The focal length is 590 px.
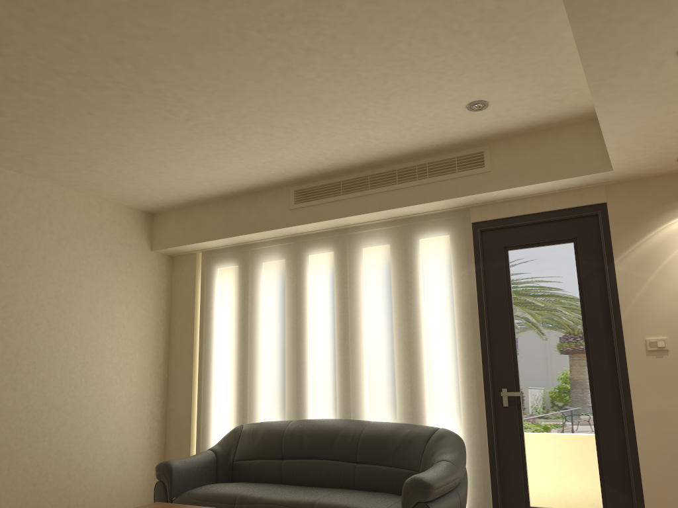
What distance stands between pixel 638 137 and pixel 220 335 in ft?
13.3

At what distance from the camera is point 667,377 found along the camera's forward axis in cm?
392

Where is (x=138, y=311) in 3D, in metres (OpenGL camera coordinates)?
(-2.01, -0.57, -5.88)

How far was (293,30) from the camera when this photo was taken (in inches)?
119

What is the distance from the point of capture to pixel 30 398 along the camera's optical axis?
15.7 feet

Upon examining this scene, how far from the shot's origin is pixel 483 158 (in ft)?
15.3

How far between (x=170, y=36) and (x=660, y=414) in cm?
383

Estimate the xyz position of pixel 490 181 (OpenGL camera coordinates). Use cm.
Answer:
(115, 55, -446)

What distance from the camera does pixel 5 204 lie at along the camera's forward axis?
480cm

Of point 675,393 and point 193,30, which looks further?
point 675,393

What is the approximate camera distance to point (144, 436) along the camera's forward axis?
18.9 ft

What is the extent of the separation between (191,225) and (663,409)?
4370 millimetres

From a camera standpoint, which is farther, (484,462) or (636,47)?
(484,462)

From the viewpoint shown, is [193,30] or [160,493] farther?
[160,493]

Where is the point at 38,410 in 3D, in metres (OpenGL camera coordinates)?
(-2.48, -1.29, -4.83)

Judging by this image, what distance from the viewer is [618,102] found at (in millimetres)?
3041

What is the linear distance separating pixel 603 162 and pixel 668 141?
0.55 meters

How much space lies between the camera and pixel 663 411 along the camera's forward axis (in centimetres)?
390

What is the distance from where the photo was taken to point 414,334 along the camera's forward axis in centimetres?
484

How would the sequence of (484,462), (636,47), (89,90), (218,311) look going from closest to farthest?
(636,47) < (89,90) < (484,462) < (218,311)

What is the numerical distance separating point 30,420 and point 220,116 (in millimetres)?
2946

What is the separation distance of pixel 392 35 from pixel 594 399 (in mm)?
2861

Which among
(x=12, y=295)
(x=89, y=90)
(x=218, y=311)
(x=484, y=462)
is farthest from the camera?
(x=218, y=311)
